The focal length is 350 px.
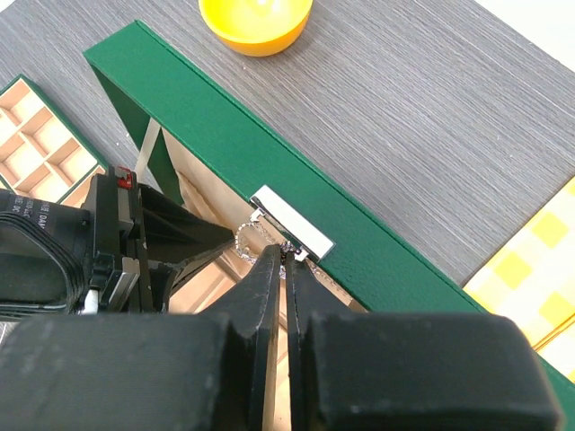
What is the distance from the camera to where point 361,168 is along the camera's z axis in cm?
35.2

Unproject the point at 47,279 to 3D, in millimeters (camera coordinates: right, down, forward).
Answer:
(-104, 28, 150)

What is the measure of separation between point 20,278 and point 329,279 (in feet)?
0.419

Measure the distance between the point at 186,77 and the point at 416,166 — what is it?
0.266 metres

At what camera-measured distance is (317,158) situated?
1.174ft

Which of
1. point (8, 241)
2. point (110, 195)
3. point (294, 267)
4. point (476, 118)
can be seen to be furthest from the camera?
point (476, 118)

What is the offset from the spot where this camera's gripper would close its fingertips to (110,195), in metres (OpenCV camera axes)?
(-0.086, -0.028, 0.025)

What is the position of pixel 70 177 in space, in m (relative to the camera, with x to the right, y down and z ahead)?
(-0.234, -0.040, 0.373)

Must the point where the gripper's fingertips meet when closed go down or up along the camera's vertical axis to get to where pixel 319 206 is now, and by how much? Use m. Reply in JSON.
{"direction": "up", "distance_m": 0.021}

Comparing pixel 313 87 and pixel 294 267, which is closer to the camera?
pixel 294 267

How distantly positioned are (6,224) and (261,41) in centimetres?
26.4

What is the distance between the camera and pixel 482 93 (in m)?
0.356

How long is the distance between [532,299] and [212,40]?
0.417m

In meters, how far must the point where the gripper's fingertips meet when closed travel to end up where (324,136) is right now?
0.237

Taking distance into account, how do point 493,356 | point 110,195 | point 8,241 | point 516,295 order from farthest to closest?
point 516,295, point 110,195, point 8,241, point 493,356

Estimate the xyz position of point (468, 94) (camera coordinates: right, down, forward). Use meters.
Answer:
(0.184, -0.123, 0.357)

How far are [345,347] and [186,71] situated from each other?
0.137 meters

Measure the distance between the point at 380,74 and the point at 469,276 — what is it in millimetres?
222

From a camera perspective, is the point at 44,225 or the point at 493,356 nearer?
the point at 493,356

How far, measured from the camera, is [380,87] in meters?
0.367

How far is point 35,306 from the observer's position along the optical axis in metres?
0.151

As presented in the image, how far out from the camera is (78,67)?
403 mm

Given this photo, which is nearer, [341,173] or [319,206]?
[319,206]

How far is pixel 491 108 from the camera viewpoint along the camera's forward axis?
1.156 ft

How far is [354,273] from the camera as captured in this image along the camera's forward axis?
124 millimetres

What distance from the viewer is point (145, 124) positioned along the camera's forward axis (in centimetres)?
19.9

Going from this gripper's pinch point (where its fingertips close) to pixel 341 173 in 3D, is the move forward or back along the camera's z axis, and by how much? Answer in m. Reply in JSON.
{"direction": "forward", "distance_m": 0.203}
